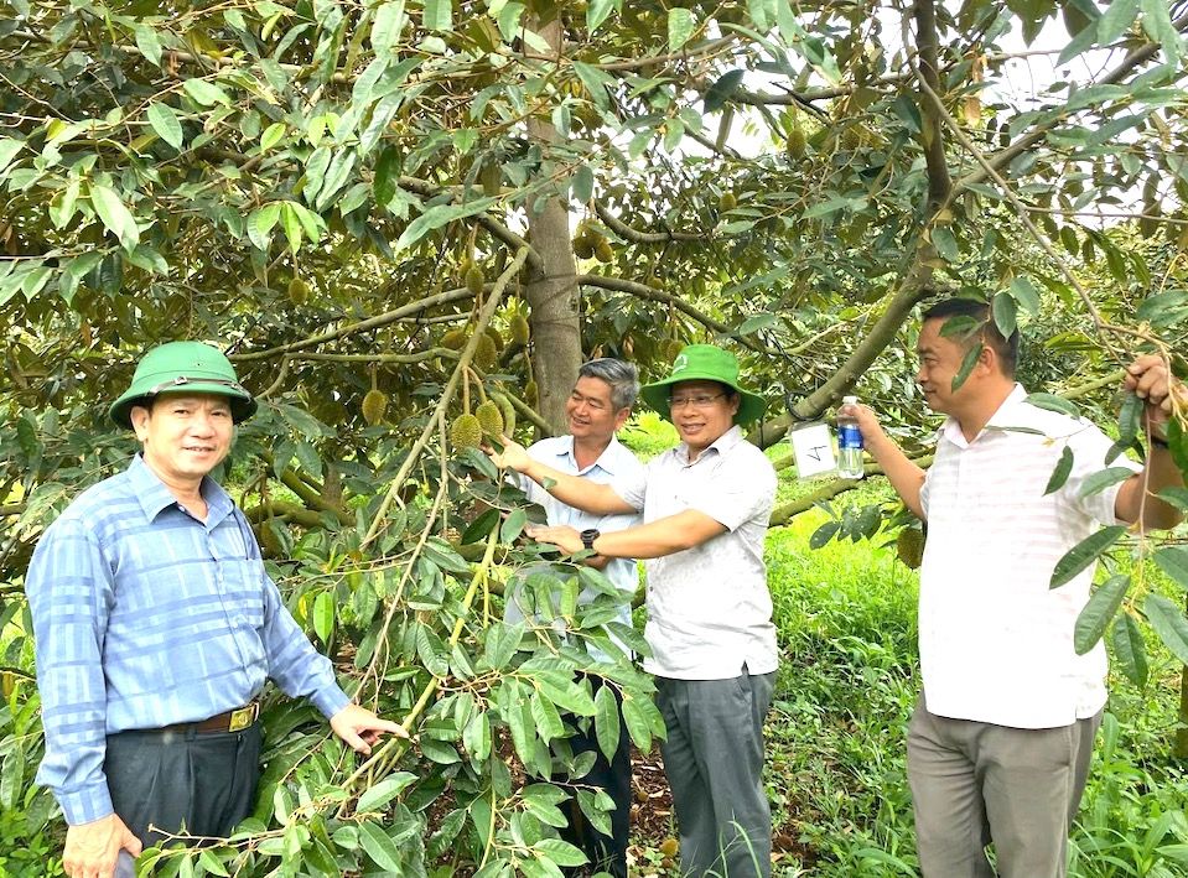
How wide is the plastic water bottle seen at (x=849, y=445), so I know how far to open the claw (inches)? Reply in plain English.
The real width of the plastic water bottle seen at (x=849, y=445) is roughly 2.3 inches.
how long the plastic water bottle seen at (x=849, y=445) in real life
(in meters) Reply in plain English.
The maximum extent of the plastic water bottle seen at (x=849, y=445) is roughly 0.197 meters.
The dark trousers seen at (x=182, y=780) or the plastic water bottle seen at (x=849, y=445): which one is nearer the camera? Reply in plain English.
In this photo, of the dark trousers seen at (x=182, y=780) and the plastic water bottle seen at (x=849, y=445), the one closer to the camera is the dark trousers.
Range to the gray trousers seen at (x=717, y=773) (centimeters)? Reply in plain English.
The gray trousers seen at (x=717, y=773) appears at a camera distance of 340.1 centimeters.
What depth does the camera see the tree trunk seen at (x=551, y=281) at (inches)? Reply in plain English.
In camera coordinates, the tree trunk seen at (x=551, y=281) has a depth of 162.0 inches.
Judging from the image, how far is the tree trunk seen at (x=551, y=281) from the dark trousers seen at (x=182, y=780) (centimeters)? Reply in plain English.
From the tree trunk seen at (x=551, y=281) to the dark trousers seen at (x=182, y=780) it is 191.7 centimeters.
